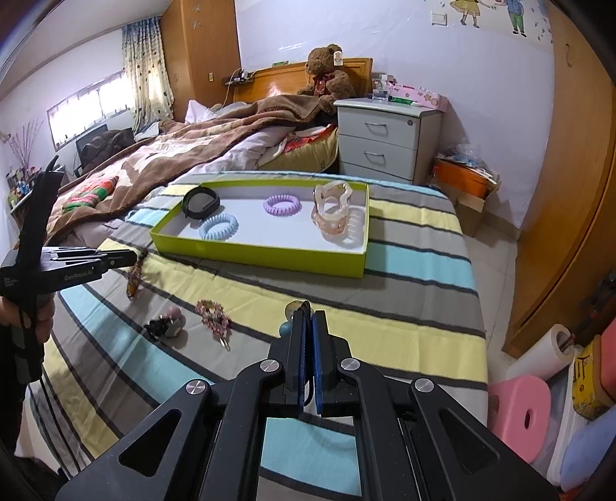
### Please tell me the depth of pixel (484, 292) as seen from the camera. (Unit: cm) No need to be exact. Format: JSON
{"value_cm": 77}

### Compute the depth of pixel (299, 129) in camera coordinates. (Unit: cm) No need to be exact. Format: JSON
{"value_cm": 102}

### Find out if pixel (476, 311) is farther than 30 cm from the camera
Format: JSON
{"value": false}

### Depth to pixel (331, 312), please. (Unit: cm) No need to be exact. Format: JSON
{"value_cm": 21}

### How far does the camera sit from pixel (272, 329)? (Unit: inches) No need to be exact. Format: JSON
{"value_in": 8}

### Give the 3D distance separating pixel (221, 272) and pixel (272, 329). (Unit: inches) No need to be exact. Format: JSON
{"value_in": 4}

